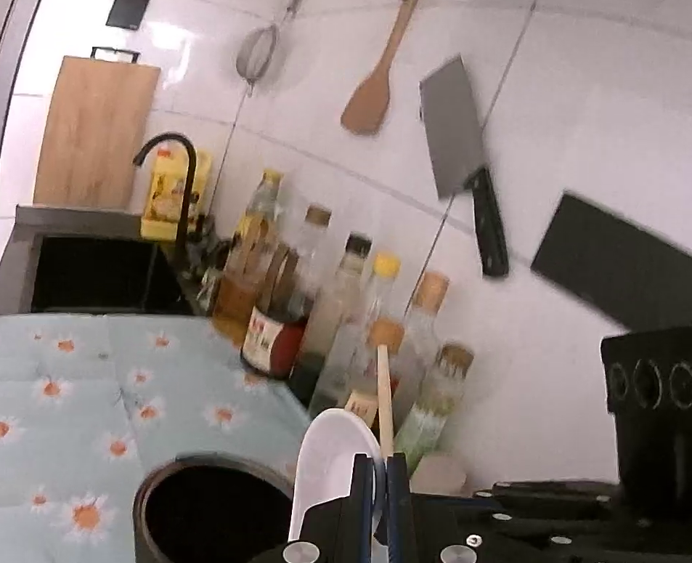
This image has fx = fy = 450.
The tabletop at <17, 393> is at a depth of 427 millimetres.
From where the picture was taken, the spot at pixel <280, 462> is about 492 millimetres away.
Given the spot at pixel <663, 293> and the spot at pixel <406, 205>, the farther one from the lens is the spot at pixel <406, 205>.
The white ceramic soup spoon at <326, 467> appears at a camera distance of 141 millimetres.
